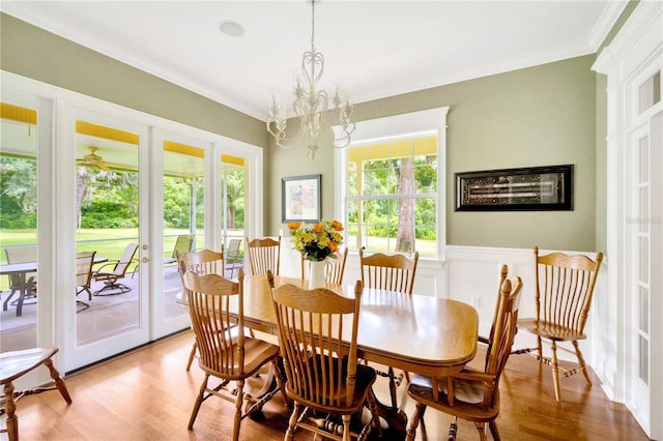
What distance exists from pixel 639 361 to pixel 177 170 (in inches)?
172

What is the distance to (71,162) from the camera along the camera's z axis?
245 centimetres

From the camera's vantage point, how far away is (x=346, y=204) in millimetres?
3908

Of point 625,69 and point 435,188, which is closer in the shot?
point 625,69

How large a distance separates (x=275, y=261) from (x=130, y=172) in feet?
5.70

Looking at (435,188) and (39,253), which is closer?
(39,253)

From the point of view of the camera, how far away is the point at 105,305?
2.77 metres

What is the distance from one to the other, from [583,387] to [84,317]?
4.22 meters

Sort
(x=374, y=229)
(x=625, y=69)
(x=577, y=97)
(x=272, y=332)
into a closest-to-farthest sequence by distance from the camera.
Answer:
1. (x=272, y=332)
2. (x=625, y=69)
3. (x=577, y=97)
4. (x=374, y=229)

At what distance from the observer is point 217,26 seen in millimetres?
2375

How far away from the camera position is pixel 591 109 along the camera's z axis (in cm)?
261

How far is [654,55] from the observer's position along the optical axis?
1.77 meters

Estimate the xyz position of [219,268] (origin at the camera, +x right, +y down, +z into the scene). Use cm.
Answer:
(-113, 48, 295)

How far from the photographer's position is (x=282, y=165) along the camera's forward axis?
442 centimetres

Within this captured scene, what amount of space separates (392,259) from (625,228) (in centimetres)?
169

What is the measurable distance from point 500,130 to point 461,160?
45 centimetres

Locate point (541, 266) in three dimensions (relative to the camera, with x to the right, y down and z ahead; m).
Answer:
(2.02, 0.44, 2.82)

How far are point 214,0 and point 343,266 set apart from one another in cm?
232

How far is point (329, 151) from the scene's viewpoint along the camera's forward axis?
3.96 meters

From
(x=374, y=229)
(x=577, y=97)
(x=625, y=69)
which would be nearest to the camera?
(x=625, y=69)

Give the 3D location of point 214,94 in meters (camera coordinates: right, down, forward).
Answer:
(-1.44, -1.55, 3.61)

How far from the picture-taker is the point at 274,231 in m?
4.50

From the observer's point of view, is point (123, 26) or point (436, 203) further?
point (436, 203)
